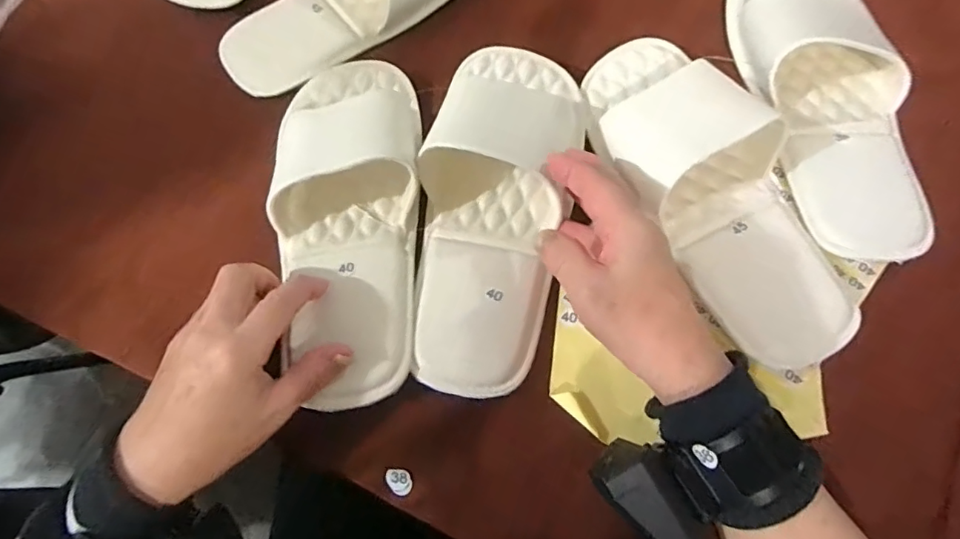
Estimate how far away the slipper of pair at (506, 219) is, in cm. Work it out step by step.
Opposite edges: (522, 49), (451, 395)
True size ≈ 24.3 cm
Apparent size = √((522 − 451)² + (395 − 49)²) = 353 px
Focal length ≈ 540 px
Distance = focal length × true size ÷ apparent size = 540 × 24.3 ÷ 353 = 37.2 cm
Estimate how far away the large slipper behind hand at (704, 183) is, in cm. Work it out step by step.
Opposite edges: (621, 44), (838, 352)
True size ≈ 25.5 cm
Apparent size = √((838 − 621)² + (352 − 44)²) = 377 px
Distance = focal length × true size ÷ apparent size = 540 × 25.5 ÷ 377 = 36.5 cm
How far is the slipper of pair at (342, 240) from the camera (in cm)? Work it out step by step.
Opposite edges: (349, 61), (333, 410)
True size ≈ 23.9 cm
Apparent size = √((349 − 333)² + (410 − 61)²) = 349 px
Distance = focal length × true size ÷ apparent size = 540 × 23.9 ÷ 349 = 37.0 cm
